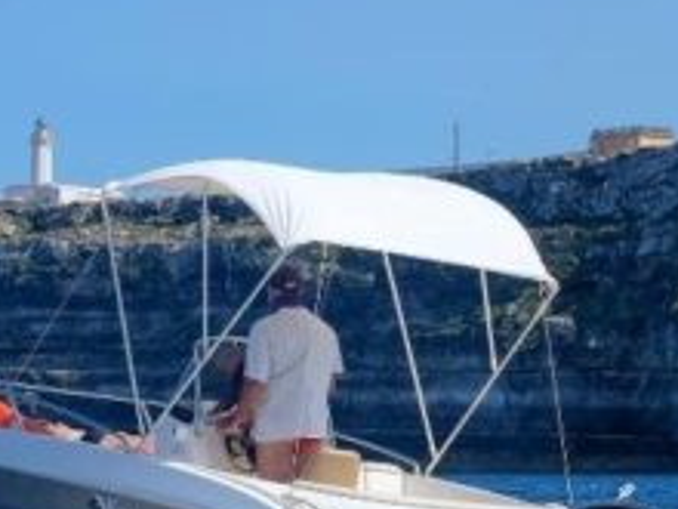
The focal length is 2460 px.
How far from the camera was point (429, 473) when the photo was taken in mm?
19106

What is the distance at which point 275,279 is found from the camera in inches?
664

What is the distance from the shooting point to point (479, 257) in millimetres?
18161

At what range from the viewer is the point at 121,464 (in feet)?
55.3

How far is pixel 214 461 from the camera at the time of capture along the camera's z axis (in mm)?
17667

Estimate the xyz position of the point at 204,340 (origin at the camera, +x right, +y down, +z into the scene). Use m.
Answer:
(-0.98, 0.63, 18.03)

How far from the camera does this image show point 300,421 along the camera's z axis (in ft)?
56.1

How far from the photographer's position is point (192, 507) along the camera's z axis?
53.5 ft

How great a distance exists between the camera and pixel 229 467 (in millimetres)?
17674

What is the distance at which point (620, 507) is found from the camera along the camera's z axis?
15830mm
